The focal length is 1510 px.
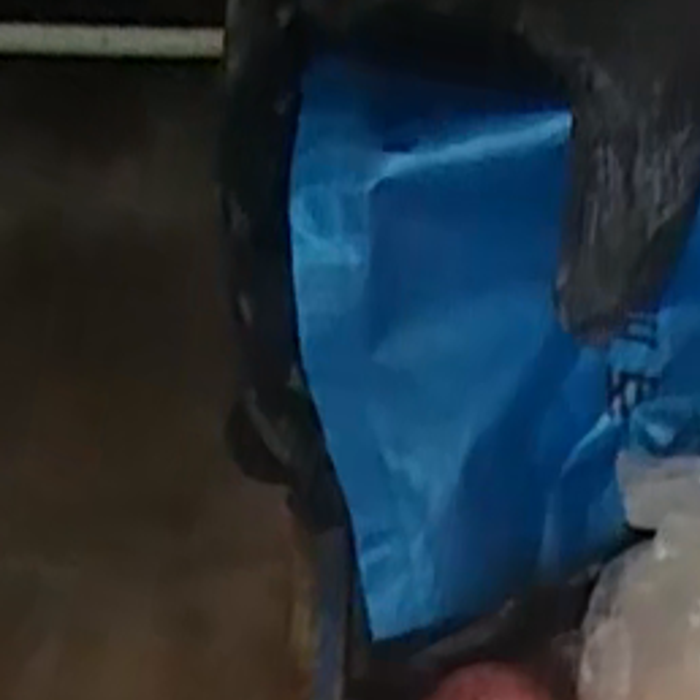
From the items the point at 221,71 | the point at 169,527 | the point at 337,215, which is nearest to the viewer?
the point at 337,215

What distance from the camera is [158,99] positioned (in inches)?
44.91

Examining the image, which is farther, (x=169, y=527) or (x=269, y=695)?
(x=169, y=527)

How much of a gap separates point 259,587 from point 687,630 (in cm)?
28.9

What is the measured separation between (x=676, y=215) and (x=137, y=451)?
35.0 centimetres

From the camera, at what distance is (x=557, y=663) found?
2.513ft

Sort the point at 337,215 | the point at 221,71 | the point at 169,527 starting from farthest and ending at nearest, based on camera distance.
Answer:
the point at 221,71, the point at 169,527, the point at 337,215

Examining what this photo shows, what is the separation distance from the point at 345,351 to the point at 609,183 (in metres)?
0.158

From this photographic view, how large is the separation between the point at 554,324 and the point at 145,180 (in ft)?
1.246

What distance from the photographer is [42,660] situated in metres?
0.792

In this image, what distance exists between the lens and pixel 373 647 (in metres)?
0.787

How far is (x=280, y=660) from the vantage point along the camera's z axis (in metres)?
0.779

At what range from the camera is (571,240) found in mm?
758

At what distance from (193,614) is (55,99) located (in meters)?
0.541

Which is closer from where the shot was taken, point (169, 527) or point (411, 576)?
point (411, 576)

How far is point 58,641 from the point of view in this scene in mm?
800

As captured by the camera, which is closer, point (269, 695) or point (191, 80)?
point (269, 695)

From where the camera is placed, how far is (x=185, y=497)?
0.850m

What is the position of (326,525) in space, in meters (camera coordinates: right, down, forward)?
(-0.012, 0.094, 0.812)

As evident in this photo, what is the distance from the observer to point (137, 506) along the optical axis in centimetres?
86.5

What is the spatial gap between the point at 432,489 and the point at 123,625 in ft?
0.596

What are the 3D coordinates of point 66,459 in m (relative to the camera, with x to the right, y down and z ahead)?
(-0.169, 0.066, 0.911)

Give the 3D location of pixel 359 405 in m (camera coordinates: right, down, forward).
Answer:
(0.005, 0.029, 0.774)
